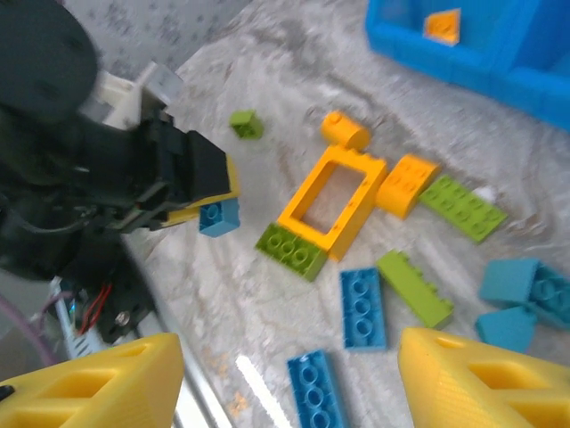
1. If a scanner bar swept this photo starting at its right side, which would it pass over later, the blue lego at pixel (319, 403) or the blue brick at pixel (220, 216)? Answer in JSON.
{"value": "the blue brick"}
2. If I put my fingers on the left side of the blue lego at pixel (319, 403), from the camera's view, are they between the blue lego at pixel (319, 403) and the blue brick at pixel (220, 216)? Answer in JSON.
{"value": "yes"}
